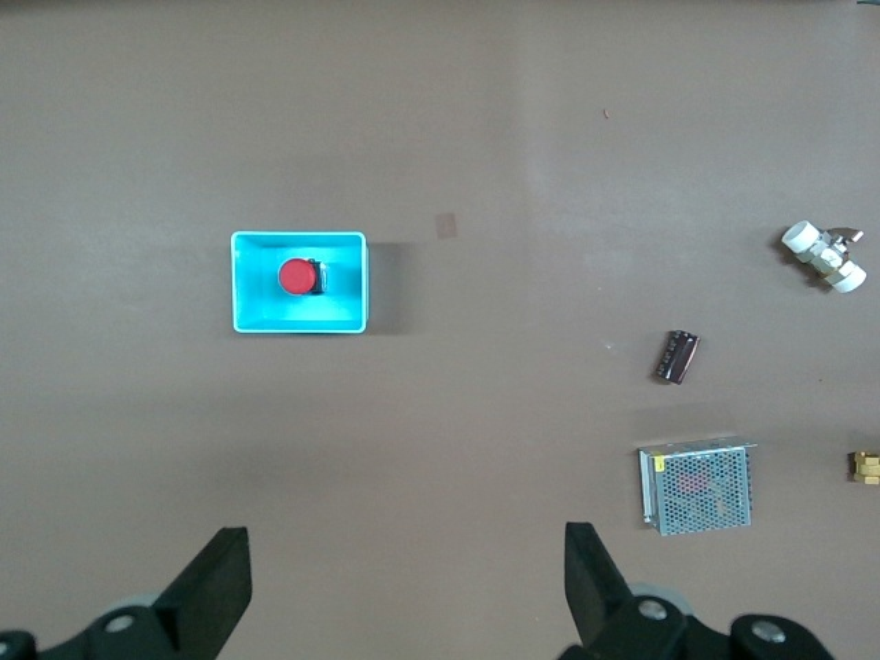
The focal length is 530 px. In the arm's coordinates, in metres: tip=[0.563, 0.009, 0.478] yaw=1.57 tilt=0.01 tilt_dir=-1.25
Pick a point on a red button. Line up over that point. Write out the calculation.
Red button: at (297, 275)
Going straight down, the gripper lands at: (440, 350)
Gap right in the image ≈ -0.148 m
Gap up in the image ≈ 0.092 m
Image right, in the arm's axes = (cos(yaw), sin(yaw)) = (cos(1.57), sin(1.57)) = (0.001, 1.000)
Image up, in the arm's axes = (-sin(yaw), cos(yaw)) = (-1.000, 0.001)
Move = gap right · image right + gap up · image up = -0.148 · (0.001, 1.000) + 0.092 · (-1.000, 0.001) = (-0.092, -0.148) m
Goal = tip + move = (0.563, 0.009) + (-0.092, -0.148) = (0.471, -0.139) m
Distance to move = √((-0.092)² + (-0.148)²) = 0.174 m
Lined up to begin with (within 0.02 m)? 0.174 ≥ 0.02, so no
